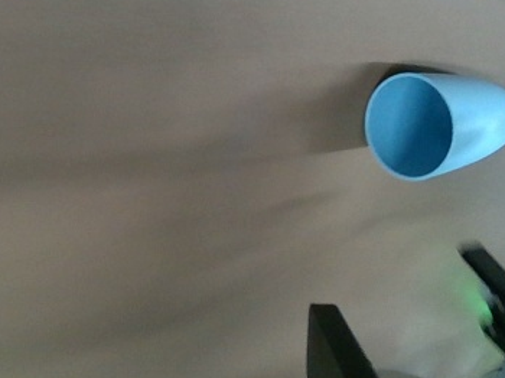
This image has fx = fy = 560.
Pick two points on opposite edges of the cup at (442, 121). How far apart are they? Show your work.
Physical span ≈ 7.2 cm
Opposite edges: (442, 74), (442, 173)
Span in the image = 173 - 74 = 99 px
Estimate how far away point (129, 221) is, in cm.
41.0
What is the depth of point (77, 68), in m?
0.327
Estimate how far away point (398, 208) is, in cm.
54.7
